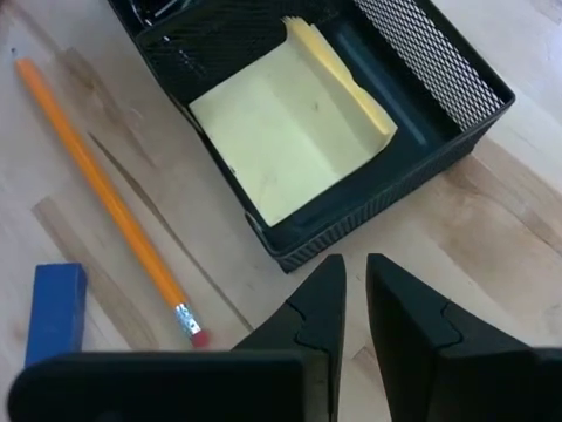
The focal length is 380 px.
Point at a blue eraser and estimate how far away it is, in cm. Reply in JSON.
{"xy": [54, 311], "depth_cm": 16.4}
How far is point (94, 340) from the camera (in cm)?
16.8
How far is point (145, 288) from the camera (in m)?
0.173
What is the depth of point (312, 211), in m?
0.175
